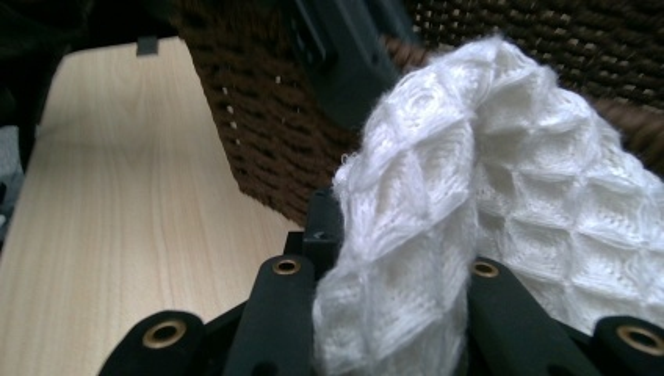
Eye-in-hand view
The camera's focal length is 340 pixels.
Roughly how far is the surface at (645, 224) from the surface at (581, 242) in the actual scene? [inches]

0.5 in

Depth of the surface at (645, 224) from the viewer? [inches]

3.1 in

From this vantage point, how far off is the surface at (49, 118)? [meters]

0.279 m

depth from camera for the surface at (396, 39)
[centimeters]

9.7 cm

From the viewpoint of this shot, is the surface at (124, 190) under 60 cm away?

yes

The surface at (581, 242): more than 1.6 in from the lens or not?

yes

